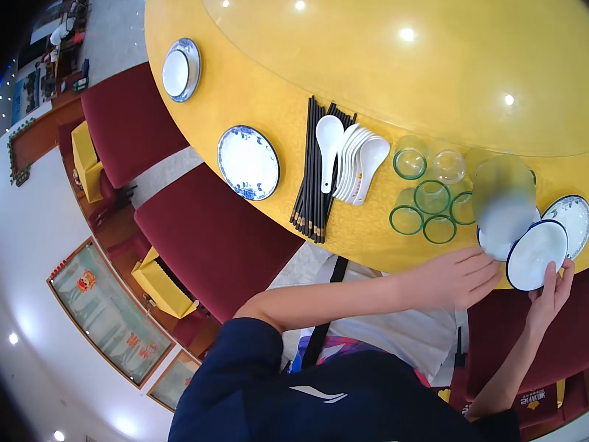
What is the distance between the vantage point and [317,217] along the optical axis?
0.439m

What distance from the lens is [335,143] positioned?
33.4 centimetres

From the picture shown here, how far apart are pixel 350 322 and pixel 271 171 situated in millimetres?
372

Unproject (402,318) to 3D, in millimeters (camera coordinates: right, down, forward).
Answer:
(245, 225, 443)

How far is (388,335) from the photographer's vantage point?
16.82 inches

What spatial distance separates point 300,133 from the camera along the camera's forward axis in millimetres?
372

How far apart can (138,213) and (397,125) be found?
602 mm

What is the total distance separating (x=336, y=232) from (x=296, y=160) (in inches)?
6.41

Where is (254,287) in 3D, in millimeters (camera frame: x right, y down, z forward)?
(-117, 189, 620)

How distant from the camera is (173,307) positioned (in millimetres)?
2203

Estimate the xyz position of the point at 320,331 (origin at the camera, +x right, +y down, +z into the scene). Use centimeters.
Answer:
(5.4, 25.0, 46.6)

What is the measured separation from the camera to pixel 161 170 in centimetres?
202.3

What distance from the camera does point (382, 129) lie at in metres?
0.300

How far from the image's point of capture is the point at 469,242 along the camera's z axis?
1.007ft

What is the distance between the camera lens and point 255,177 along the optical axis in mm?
468

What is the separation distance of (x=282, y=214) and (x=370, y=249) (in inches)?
7.89
